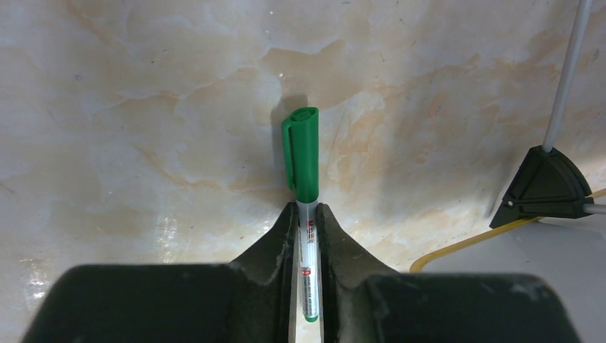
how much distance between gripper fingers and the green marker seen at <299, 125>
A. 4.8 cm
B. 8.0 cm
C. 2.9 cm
A. 4.8 cm
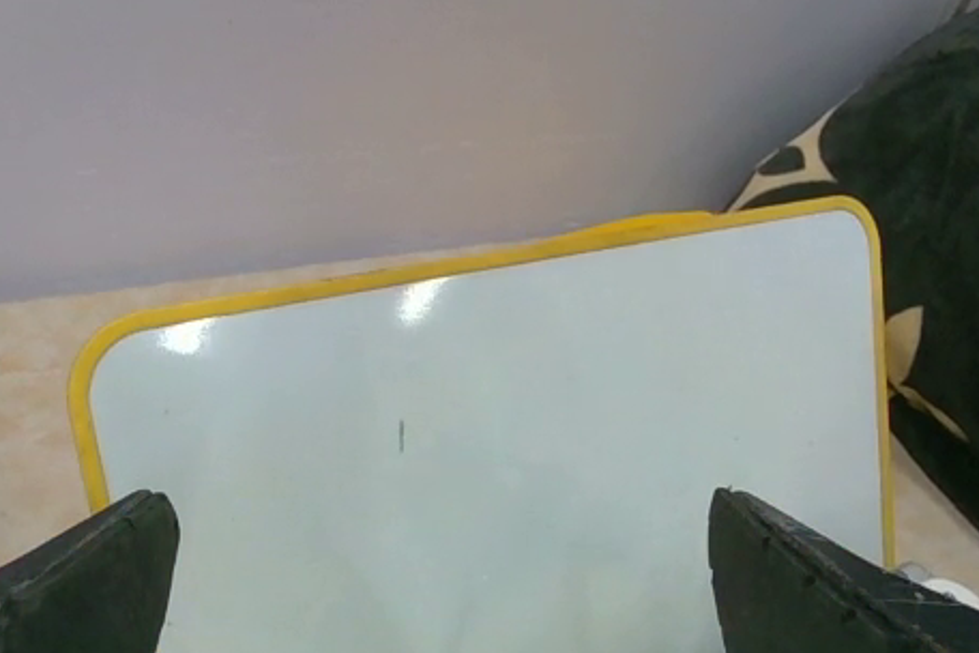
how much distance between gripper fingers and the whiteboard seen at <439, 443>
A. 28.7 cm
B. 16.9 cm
B. 16.9 cm
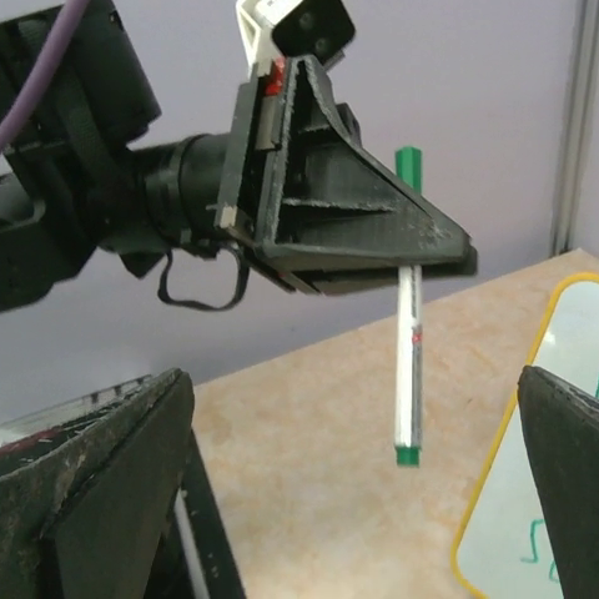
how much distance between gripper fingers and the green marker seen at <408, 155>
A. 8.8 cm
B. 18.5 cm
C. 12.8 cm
C. 12.8 cm
